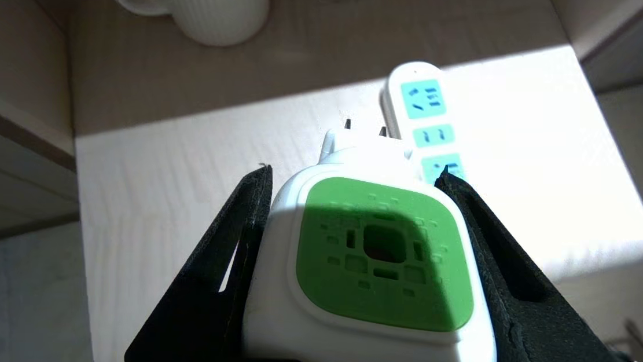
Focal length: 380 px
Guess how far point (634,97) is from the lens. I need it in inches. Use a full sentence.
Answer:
The estimated depth of point (634,97) from the camera is 43.2 inches.
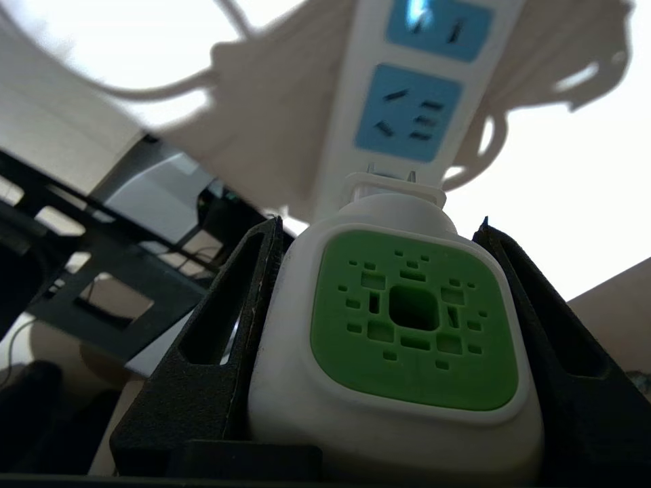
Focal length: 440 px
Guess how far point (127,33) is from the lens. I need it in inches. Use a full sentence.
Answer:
The estimated depth of point (127,33) from the camera is 6.9 inches.
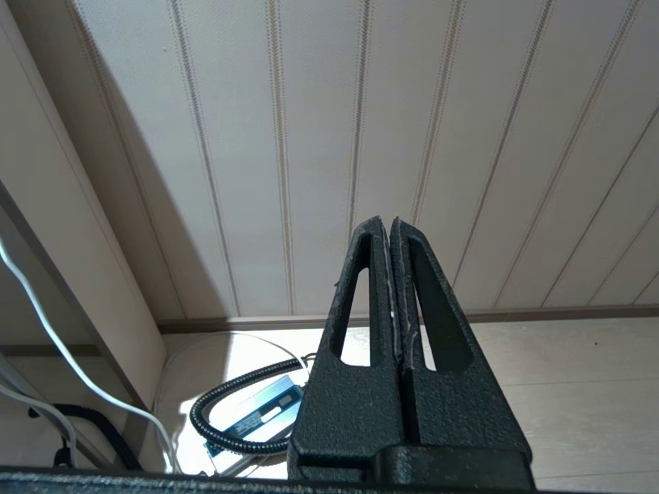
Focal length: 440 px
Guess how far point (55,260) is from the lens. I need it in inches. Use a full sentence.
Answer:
The estimated depth of point (55,260) from the camera is 23.0 inches.
